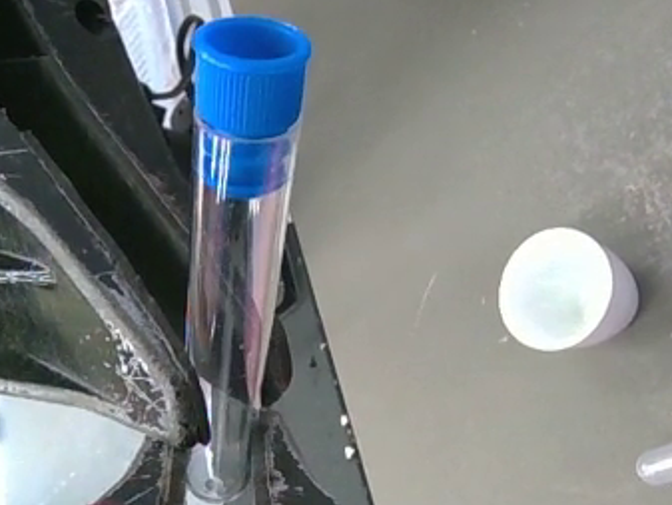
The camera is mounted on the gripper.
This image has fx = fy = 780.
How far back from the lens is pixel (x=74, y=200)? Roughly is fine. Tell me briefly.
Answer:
Estimated at 12 cm.
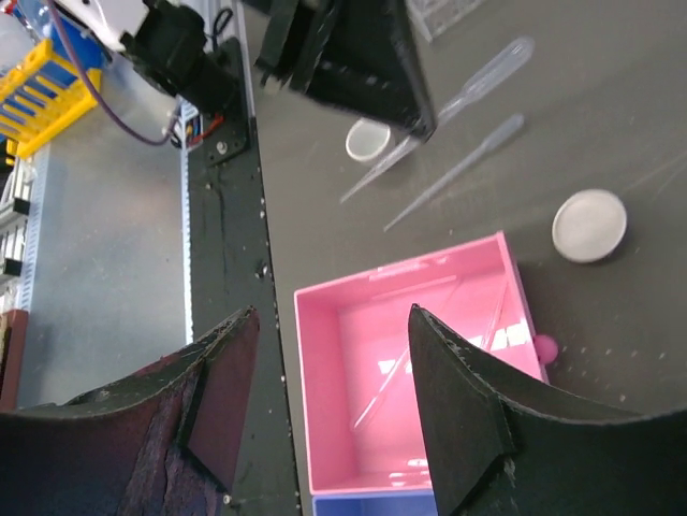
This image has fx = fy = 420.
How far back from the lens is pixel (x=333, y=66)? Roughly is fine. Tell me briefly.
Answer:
Estimated at 22 cm.
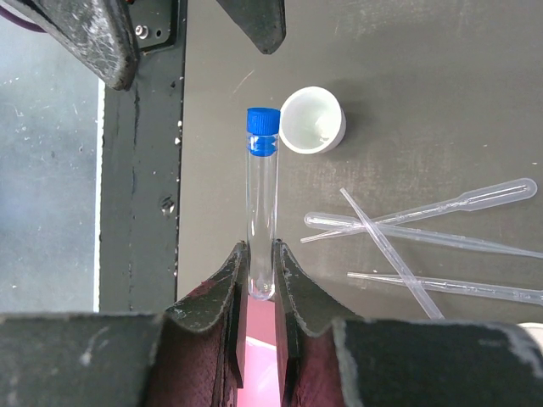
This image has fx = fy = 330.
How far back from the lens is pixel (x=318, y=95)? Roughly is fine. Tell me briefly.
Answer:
Estimated at 22 cm.
